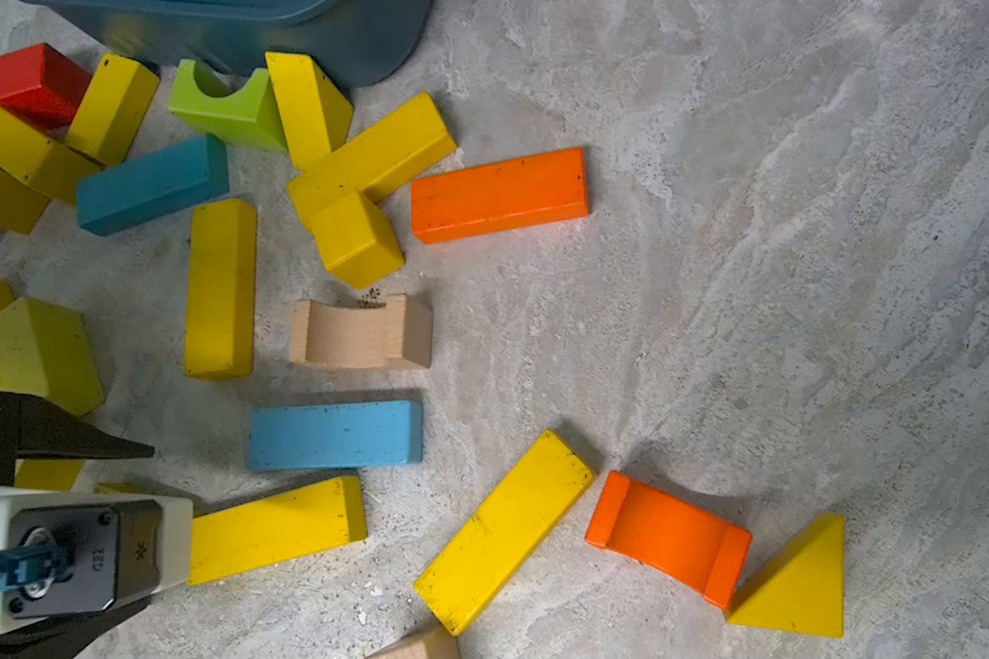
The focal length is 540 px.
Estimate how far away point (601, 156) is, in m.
0.280
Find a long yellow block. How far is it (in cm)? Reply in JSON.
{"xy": [546, 480], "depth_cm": 24.4}
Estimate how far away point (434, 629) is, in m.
0.245
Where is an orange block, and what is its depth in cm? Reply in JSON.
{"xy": [648, 524], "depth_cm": 23.1}
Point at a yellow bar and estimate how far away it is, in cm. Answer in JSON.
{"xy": [223, 242], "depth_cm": 29.6}
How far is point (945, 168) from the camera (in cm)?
25.0
